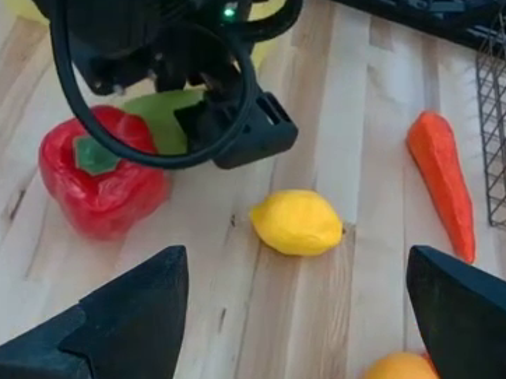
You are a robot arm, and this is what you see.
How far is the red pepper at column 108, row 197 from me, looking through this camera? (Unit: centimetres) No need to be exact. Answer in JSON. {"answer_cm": 27}
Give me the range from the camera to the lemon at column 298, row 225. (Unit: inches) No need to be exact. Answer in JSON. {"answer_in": 13}
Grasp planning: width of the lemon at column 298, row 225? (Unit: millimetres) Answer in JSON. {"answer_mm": 66}
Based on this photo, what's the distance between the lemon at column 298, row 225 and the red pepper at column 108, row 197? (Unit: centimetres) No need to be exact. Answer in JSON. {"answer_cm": 13}
